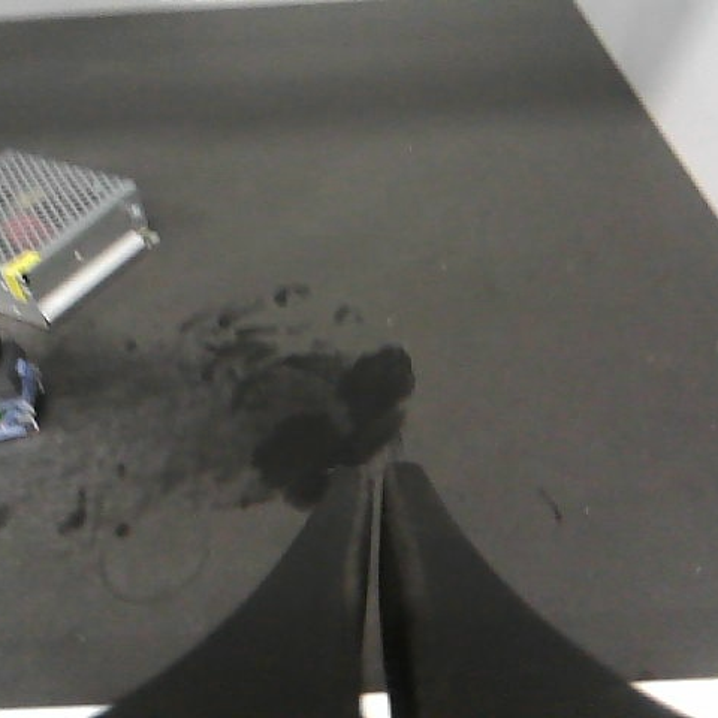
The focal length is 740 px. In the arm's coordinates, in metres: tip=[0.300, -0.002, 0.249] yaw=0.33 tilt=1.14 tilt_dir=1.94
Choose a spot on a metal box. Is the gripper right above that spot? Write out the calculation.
Metal box: pixel (32, 225)
Spot straight below the gripper: below the image
Offset right in the image ≈ -0.206 m
Offset up in the image ≈ 0.284 m
Image right, in the arm's axes = (cos(yaw), sin(yaw)) = (cos(0.33), sin(0.33)) = (0.946, 0.324)
Image up, in the arm's axes = (-sin(yaw), cos(yaw)) = (-0.324, 0.946)
Move = offset right × image right + offset up × image up = -0.206 × (0.946, 0.324) + 0.284 × (-0.324, 0.946) = (-0.287, 0.202) m
New position = tip + move = (0.300, -0.002) + (-0.287, 0.202) = (0.013, 0.200) m
Length of the move = √((-0.287)² + 0.202²) = 0.351 m
Lined up (within 0.02 m)? 0.351 ≥ 0.02, so no
